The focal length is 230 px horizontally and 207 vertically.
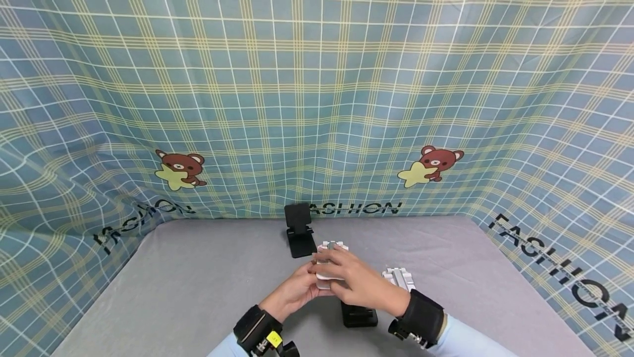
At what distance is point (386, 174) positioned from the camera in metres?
0.61

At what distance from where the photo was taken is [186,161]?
53.2 cm

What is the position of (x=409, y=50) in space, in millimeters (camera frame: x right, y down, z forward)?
(175, -264, 432)

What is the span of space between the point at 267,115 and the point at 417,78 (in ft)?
1.00

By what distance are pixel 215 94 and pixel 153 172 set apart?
0.31 meters

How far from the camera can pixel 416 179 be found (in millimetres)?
631

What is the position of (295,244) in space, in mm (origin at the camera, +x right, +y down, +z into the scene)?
(-59, 209, 667)

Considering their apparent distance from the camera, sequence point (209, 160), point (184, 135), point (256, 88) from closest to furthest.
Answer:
point (256, 88), point (184, 135), point (209, 160)

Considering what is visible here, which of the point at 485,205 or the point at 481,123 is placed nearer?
the point at 481,123

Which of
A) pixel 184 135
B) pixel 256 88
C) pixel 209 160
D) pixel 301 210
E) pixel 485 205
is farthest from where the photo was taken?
pixel 485 205

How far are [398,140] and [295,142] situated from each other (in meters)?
0.24

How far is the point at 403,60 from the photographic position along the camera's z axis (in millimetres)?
444

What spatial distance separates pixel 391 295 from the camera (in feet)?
1.21

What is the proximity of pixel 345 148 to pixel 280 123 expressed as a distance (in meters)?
0.17

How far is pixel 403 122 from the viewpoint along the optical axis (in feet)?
1.66

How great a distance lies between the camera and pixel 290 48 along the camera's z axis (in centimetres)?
40.1

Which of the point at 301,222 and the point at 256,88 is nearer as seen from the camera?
the point at 256,88

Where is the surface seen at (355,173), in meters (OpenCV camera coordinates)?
(0.104, -0.013, 0.603)

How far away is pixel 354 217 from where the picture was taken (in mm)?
780

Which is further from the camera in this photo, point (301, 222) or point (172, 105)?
point (301, 222)

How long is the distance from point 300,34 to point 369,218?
59.7 centimetres

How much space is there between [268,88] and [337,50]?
146 millimetres

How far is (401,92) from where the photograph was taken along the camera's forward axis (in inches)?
18.38
